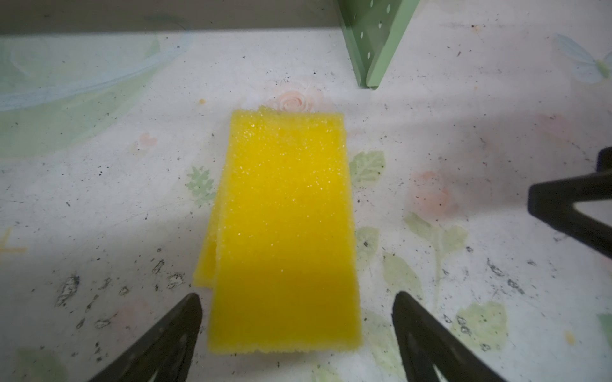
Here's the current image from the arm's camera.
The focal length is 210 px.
Which is more close to camera, pixel [163, 254] or pixel [413, 166]?
Pixel [163, 254].
From the camera, how far is pixel [533, 260]?
Around 176 millimetres.
Tell me how far into the scene pixel [283, 278] sits, measured from the camera.
Around 99 millimetres.
Range to pixel [411, 219]?
Around 182 millimetres.
I'd like to know the distance between pixel [411, 219] and pixel [413, 166].
Around 49 millimetres.
Estimate the distance from the camera to pixel [459, 272].
Around 168 millimetres.
